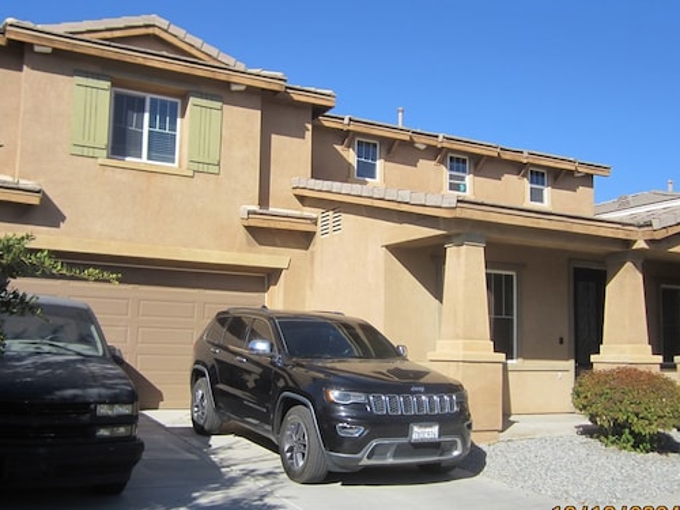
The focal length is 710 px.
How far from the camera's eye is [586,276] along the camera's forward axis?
1372 centimetres

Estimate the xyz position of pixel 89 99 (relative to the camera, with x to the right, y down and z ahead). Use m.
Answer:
(-4.36, -2.69, 12.23)

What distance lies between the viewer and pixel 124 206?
12.3m

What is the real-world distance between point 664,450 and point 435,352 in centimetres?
341

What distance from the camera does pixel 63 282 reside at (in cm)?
1187

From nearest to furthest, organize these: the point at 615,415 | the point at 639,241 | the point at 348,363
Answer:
the point at 348,363 < the point at 615,415 < the point at 639,241

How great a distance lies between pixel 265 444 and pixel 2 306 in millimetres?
5715

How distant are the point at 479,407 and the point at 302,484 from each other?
3.37 meters

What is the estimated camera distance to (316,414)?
716 cm

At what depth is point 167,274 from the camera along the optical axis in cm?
1268

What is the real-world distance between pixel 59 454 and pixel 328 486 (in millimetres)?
2923

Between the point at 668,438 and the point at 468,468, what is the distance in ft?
12.1

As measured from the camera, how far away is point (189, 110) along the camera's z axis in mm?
13033

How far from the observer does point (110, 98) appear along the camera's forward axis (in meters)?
12.5

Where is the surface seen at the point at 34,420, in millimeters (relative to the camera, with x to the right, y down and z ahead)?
(-2433, 1321, 5495)

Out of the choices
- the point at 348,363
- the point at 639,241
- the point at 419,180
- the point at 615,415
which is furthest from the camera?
the point at 419,180

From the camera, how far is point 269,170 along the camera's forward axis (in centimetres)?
1392

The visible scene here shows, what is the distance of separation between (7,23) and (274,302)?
6.59m

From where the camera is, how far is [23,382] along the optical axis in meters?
5.68

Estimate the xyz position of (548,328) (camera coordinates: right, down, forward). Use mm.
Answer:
(3775, 1336, 13049)

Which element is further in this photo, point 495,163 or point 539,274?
point 495,163

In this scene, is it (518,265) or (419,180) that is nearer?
(518,265)
